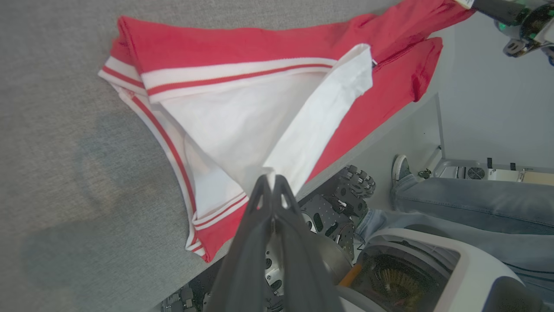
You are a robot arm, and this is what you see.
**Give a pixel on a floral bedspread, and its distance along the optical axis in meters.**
can't see any floral bedspread

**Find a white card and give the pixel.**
no white card in this image

**the depth at the garment at (242, 43), in meters?**
0.155

